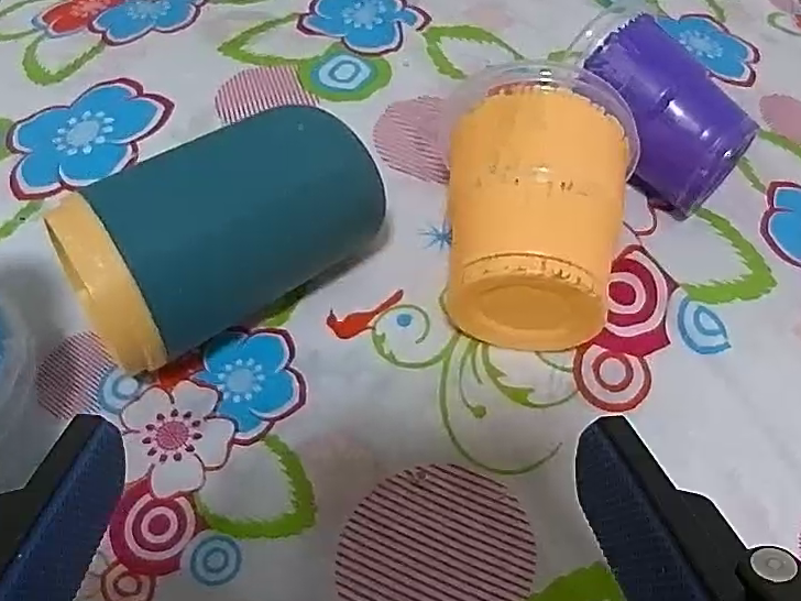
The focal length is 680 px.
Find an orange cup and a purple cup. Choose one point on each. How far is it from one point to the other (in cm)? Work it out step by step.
Orange cup: pixel (540, 160), depth ≈ 21.0 cm
Purple cup: pixel (693, 130), depth ≈ 24.8 cm
Difference across the image ≈ 8.1 cm
Depth difference = 24.8 − 21.0 = 3.8 cm
Total distance = √(difference across the image² + depth difference²) = √(8.1² + 3.8²) = 8.9 cm
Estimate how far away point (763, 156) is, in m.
0.31
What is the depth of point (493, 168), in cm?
21.5
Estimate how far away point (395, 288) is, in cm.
25.1
